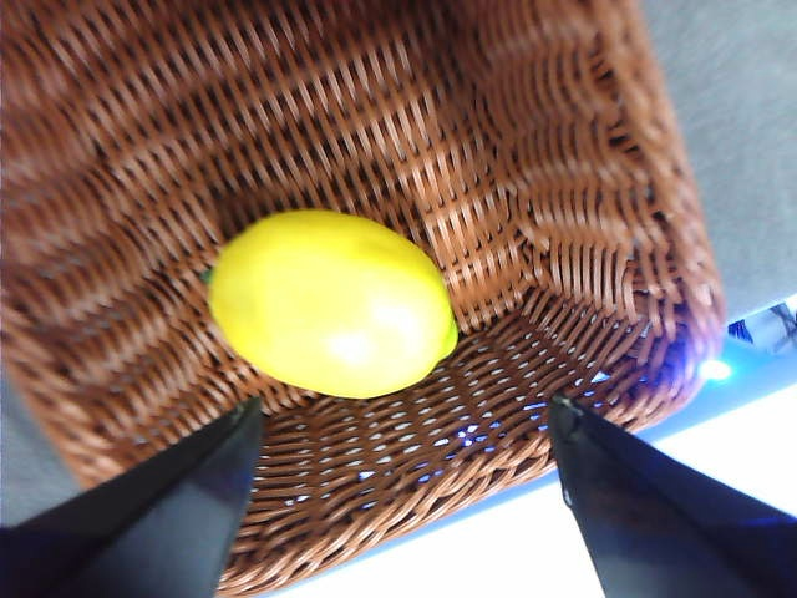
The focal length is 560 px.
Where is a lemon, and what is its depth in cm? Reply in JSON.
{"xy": [330, 303], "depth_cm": 16.5}
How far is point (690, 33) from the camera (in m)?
0.213
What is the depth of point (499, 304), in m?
0.229
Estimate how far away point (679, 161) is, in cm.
16.1
